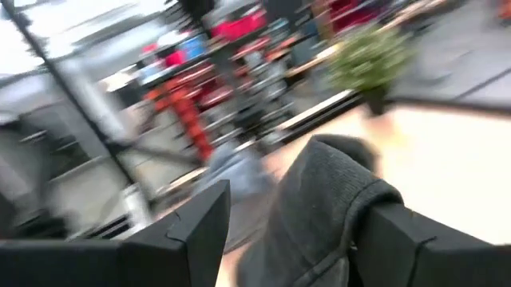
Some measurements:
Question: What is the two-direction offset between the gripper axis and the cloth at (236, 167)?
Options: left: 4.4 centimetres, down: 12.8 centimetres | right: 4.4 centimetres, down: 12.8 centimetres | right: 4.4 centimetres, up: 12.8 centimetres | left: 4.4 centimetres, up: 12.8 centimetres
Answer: left: 4.4 centimetres, down: 12.8 centimetres

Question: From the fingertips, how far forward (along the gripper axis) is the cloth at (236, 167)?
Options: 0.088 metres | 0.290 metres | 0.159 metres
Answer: 0.290 metres

